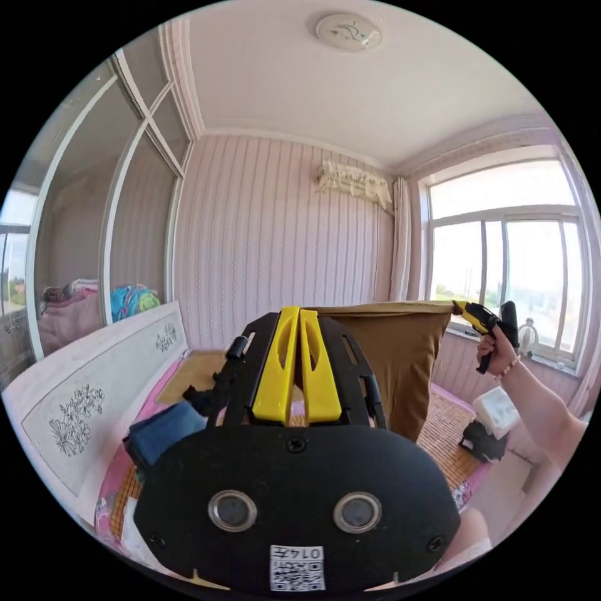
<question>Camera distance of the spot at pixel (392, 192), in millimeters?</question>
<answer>That's 2266 millimeters.</answer>
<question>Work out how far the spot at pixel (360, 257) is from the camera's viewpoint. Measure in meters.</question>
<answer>It's roughly 2.183 meters from the lens.</answer>
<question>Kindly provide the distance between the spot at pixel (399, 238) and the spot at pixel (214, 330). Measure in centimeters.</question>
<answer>Around 271.3 centimeters, point to point.</answer>
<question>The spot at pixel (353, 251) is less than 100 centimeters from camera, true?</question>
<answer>nope</answer>
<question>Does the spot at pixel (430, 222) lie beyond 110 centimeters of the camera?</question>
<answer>yep</answer>
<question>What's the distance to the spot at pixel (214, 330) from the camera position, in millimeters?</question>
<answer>Around 1749 millimeters.</answer>
